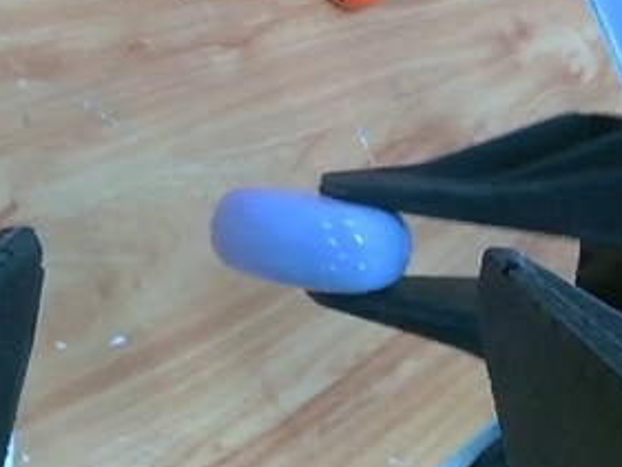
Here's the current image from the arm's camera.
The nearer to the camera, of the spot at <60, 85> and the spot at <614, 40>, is the spot at <60, 85>.
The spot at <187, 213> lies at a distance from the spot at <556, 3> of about 15 inches.
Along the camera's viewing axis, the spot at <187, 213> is 16 inches out.
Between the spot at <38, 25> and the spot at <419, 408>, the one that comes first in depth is the spot at <38, 25>.
